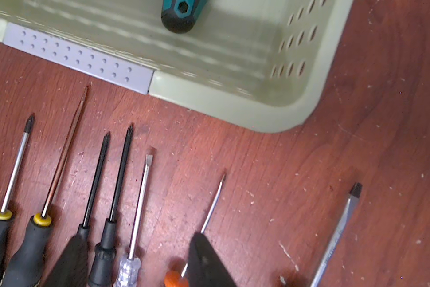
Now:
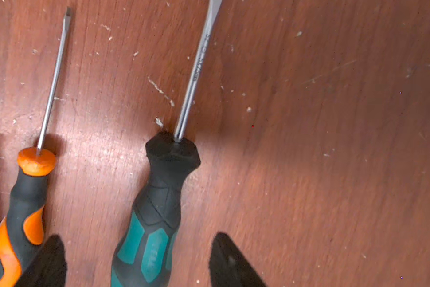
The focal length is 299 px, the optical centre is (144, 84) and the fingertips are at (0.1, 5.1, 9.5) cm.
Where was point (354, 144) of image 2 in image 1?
out of view
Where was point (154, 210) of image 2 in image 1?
out of view
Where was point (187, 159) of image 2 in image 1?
out of view
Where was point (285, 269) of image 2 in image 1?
out of view
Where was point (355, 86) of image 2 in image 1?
out of view
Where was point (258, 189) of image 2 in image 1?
out of view
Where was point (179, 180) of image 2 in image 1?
out of view
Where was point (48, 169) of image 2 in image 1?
out of view
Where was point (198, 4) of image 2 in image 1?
[331, 196]
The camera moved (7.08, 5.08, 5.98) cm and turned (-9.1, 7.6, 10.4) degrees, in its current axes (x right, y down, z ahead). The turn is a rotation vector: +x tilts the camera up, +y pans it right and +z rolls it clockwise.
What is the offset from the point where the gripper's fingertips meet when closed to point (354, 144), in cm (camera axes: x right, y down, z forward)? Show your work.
Match in image 1: out of view, so can't triangulate
Depth by eye ≈ 15.1 cm
Right of the camera ≈ 10.7 cm
Down from the camera ≈ 2.8 cm
Offset = (right, down, depth) - fingertips = (10.7, 2.8, 15.1) - (0.1, 5.1, 9.5) = (10.6, -2.3, 5.6) cm
Between the fingers? no
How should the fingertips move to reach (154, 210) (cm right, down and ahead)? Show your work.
Match in image 1: out of view, so can't triangulate
Depth by eye ≈ 14.3 cm
Right of the camera ≈ 0.5 cm
Down from the camera ≈ 5.6 cm
Offset = (right, down, depth) - fingertips = (0.5, 5.6, 14.3) - (0.1, 5.1, 9.5) = (0.4, 0.5, 4.8) cm
Between the fingers? no
